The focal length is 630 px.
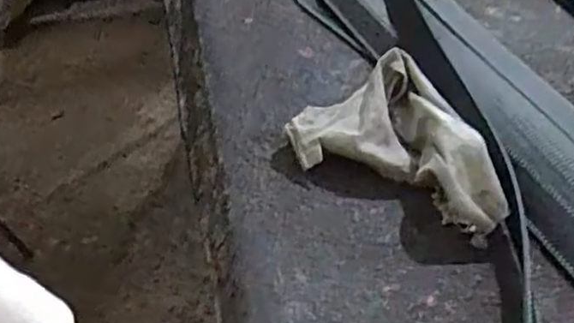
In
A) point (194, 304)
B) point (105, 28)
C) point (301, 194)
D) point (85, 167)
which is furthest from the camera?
point (105, 28)

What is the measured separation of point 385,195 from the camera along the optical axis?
0.491 m

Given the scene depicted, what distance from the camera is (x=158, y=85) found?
235.3 centimetres

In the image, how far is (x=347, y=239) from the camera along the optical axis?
458mm

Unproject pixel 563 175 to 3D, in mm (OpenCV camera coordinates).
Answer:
(210, 10, 469)

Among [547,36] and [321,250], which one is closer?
[321,250]

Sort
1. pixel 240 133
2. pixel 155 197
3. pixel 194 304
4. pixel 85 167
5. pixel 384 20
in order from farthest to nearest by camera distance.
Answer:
pixel 85 167
pixel 155 197
pixel 194 304
pixel 384 20
pixel 240 133

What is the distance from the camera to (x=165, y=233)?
183.1 cm

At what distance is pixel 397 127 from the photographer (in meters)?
0.517

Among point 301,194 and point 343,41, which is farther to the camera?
point 343,41

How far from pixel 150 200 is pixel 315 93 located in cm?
141.4

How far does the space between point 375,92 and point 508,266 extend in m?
0.177

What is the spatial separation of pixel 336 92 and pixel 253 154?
11.2 cm

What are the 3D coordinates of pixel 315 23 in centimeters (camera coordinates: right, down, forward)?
(3.3, -15.9, 73.5)

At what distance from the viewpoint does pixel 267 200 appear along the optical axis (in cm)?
49.5

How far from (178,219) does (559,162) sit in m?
1.466

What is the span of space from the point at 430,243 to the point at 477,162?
68 millimetres

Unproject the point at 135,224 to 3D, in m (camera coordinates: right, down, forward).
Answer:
(-0.436, 0.181, 1.873)

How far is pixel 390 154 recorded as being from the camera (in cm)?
50.1

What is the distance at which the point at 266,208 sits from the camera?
19.21 inches

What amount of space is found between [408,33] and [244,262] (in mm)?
315

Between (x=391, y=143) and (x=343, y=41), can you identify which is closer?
(x=391, y=143)

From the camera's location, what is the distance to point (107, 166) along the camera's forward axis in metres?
2.182
